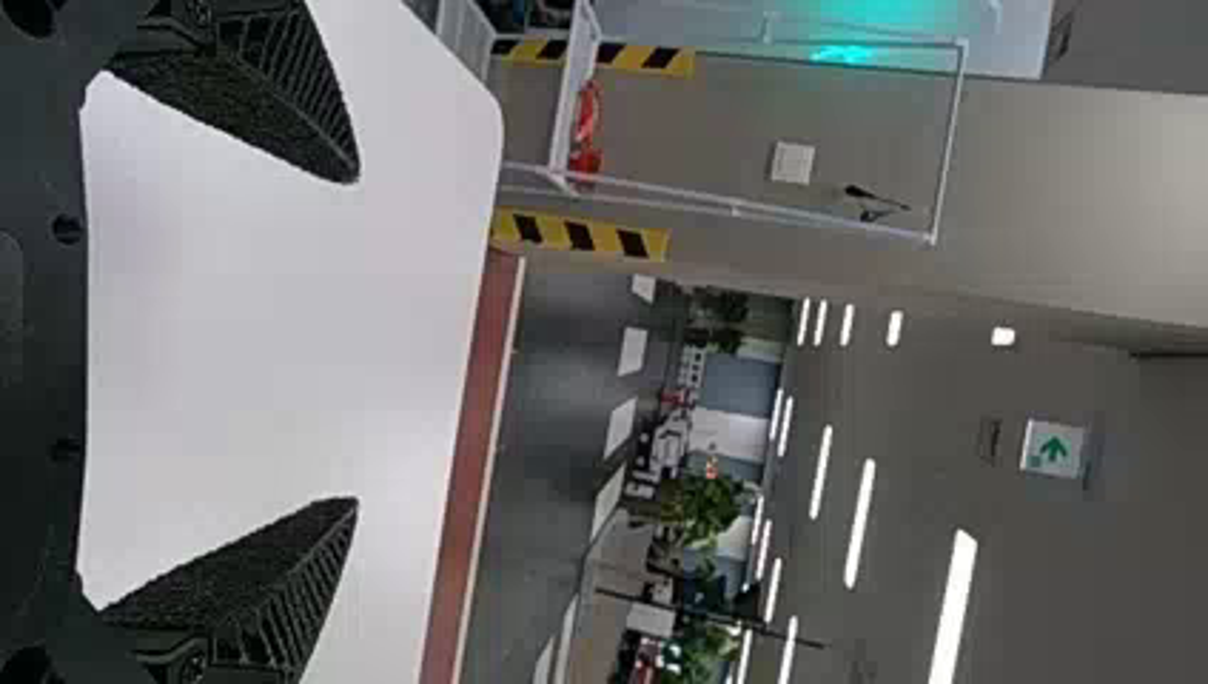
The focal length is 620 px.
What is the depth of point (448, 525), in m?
2.75
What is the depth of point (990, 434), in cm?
377.7
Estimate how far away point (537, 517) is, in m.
4.32
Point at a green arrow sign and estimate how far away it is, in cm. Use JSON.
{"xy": [1055, 451], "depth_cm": 272.6}
